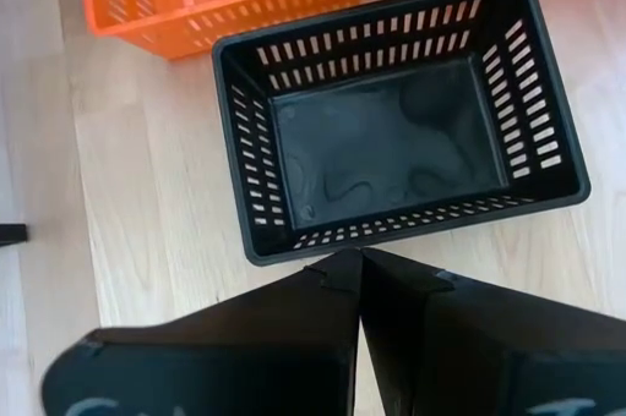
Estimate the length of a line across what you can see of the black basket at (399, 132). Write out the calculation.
True span ≈ 15.2 cm
Edges: (228, 151), (561, 85)
Apparent span = sqrt((561 - 228)^2 + (151 - 85)^2) = 339 px
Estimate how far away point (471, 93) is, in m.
0.231
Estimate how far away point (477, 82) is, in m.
0.231
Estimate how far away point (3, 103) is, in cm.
26.2
